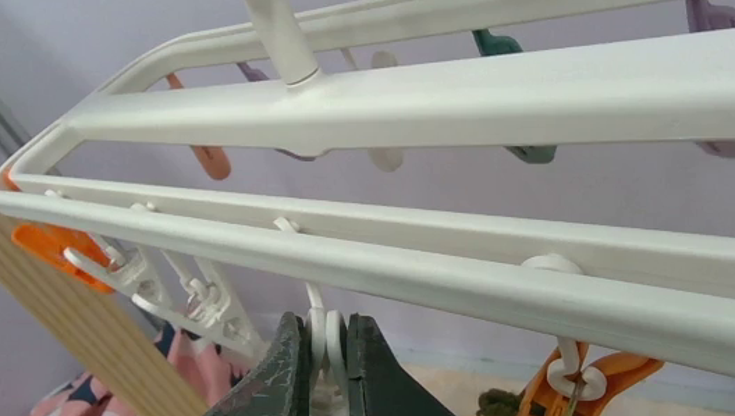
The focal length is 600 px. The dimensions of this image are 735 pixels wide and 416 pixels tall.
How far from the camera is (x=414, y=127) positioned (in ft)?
0.506

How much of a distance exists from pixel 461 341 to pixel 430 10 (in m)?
0.526

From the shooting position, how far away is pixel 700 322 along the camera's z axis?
0.318 ft

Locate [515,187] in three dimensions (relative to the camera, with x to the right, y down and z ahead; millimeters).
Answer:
(129, -18, 530)

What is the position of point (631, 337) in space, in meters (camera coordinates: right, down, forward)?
(0.046, 0.023, 0.105)

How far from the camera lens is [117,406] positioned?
0.682m

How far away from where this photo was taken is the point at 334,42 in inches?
9.84

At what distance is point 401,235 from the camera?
14.4 centimetres

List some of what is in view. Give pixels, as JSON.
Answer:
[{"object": "orange clip", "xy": [565, 393]}]

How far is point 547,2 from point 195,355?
61.6 centimetres

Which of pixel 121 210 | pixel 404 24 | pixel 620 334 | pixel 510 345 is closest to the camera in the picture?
pixel 620 334

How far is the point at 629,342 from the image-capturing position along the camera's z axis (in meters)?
0.106

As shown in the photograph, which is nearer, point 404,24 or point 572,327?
point 572,327

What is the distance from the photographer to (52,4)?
2.035 feet

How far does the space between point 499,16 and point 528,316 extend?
0.419ft

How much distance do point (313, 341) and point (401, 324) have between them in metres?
0.609

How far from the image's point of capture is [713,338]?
0.314 ft

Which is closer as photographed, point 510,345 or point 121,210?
point 121,210
